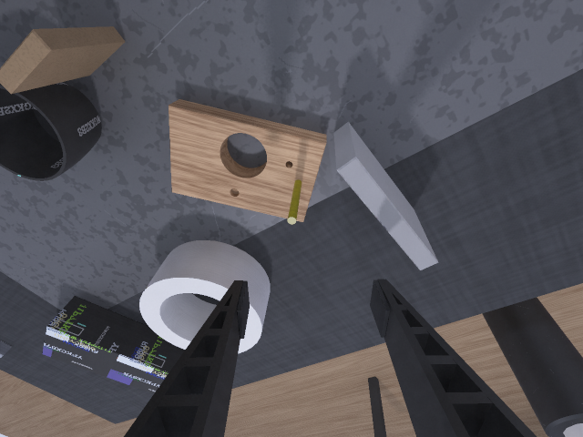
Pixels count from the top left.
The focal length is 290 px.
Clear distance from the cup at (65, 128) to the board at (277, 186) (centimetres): 5.5
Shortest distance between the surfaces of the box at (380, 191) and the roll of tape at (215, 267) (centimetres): 13.2
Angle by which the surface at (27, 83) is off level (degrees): 89
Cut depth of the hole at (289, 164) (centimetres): 0.6
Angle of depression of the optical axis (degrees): 55
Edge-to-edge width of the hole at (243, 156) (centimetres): 3.3
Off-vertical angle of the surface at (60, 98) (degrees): 8
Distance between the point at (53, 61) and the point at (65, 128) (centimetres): 4.5
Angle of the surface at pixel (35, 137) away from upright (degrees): 12
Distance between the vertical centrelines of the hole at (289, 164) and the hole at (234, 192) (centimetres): 4.8
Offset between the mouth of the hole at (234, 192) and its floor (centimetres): 0.4
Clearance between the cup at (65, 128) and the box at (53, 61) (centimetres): 0.9
